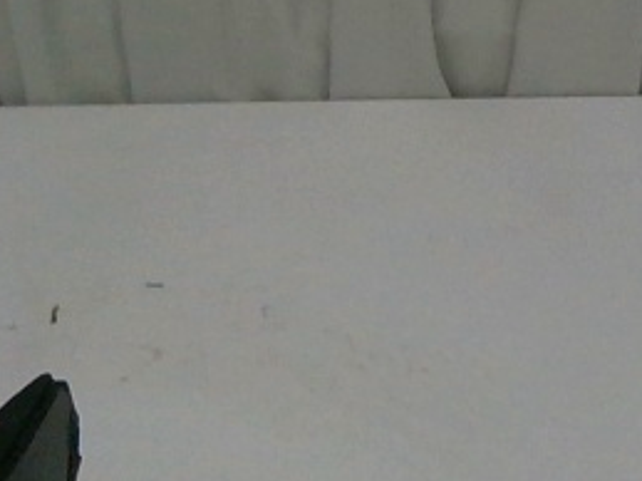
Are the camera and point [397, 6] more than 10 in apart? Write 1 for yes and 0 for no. 1
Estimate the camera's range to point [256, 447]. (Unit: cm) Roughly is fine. 45 cm.
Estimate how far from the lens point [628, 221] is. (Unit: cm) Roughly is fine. 59 cm.
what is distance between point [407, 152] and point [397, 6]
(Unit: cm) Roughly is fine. 10 cm.
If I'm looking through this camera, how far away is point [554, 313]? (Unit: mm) 515 mm.
